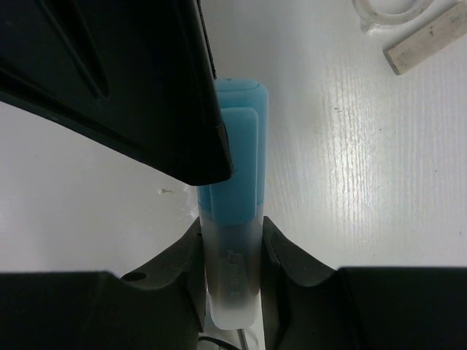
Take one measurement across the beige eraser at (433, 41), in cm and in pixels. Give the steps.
Physical span ≈ 1.9 cm
Edge pixels: (424, 27), (439, 50)
Span in pixels = √((439 − 424)² + (50 − 27)²) = 27 px
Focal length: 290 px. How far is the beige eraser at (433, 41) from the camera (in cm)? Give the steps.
Distance = focal length × physical span ÷ span in pixels = 290 × 1.9 ÷ 27 = 20.4 cm
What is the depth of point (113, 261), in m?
0.332
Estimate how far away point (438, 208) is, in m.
0.240
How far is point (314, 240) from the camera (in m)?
0.273
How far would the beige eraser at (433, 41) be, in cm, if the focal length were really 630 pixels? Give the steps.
Distance = focal length × physical span ÷ span in pixels = 630 × 1.9 ÷ 27 = 44.3 cm
